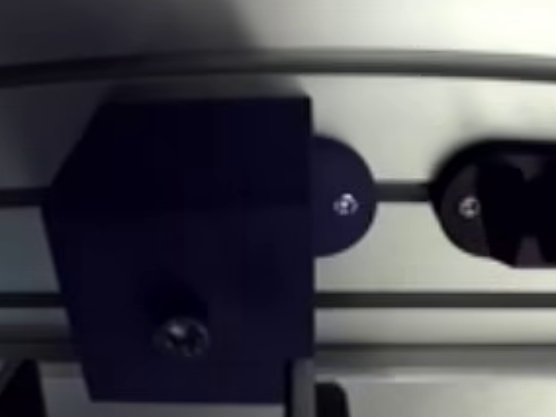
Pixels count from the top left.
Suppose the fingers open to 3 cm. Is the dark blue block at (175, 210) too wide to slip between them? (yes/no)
Yes
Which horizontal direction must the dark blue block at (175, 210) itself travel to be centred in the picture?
Right
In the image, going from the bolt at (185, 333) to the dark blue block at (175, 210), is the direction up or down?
Up
